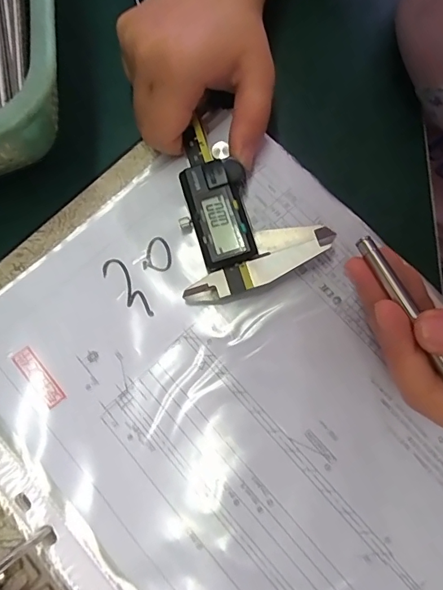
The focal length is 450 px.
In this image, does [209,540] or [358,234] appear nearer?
[209,540]

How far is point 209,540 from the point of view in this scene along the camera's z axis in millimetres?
224

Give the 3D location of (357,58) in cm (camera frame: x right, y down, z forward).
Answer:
(9.3, -16.3, 29.9)

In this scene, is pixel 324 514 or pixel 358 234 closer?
pixel 324 514

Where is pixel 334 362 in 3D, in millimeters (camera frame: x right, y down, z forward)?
(60, 36, 238)

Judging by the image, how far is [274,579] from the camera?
21.9 cm

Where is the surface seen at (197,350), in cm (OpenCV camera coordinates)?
(-1.3, 2.9, 24.1)

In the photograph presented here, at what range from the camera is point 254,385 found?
236 mm

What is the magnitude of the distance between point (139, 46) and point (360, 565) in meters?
0.287

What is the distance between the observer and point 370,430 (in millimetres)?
230

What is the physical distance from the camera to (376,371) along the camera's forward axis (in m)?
0.236

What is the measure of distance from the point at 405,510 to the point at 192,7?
286 millimetres

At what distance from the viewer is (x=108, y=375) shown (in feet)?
0.790

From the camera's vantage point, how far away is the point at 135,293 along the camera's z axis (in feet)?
0.816

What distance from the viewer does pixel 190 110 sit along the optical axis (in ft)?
0.795

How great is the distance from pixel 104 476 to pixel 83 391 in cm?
4.4

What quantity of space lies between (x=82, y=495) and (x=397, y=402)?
0.167 m

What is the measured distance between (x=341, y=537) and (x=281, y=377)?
8.1cm

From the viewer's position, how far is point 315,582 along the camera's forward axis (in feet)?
0.715

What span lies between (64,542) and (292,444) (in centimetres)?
12.1

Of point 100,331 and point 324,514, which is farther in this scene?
point 100,331
